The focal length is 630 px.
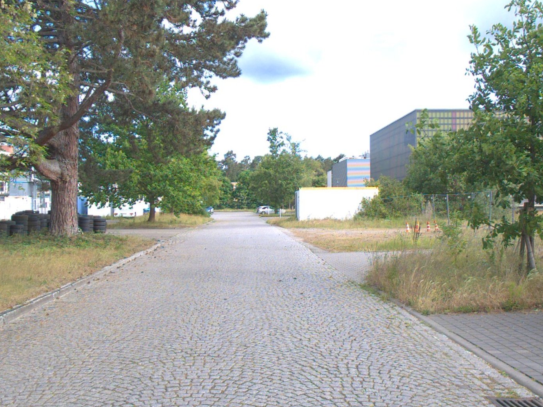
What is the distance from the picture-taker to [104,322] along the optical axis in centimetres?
871

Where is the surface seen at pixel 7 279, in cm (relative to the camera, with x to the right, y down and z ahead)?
(-484, 133, 1158)

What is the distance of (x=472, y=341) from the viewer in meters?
7.63

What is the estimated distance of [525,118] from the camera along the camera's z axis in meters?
11.3

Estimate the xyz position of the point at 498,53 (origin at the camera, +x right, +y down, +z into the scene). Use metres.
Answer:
(4.29, -2.70, 12.04)

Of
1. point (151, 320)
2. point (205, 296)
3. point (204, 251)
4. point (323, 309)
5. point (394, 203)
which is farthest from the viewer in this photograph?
point (394, 203)

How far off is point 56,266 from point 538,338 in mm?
10016

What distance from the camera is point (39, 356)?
6.94 m

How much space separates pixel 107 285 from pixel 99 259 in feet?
13.2

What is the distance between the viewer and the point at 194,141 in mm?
29510

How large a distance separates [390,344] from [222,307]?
320cm

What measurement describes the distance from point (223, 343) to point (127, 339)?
3.94ft

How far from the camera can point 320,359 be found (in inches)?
260

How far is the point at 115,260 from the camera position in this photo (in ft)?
58.6

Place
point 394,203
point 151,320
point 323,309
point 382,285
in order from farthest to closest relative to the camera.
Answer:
point 394,203 > point 382,285 > point 323,309 > point 151,320

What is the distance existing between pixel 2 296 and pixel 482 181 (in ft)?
26.6

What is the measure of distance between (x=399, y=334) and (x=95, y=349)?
12.1ft

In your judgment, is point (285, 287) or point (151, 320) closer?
point (151, 320)

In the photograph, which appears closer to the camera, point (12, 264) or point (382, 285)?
point (382, 285)

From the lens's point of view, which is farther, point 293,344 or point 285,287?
point 285,287

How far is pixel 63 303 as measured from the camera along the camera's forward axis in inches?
432

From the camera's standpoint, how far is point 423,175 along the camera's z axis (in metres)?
49.3

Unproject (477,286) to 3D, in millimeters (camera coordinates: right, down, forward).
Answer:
(3312, 1270, 10183)
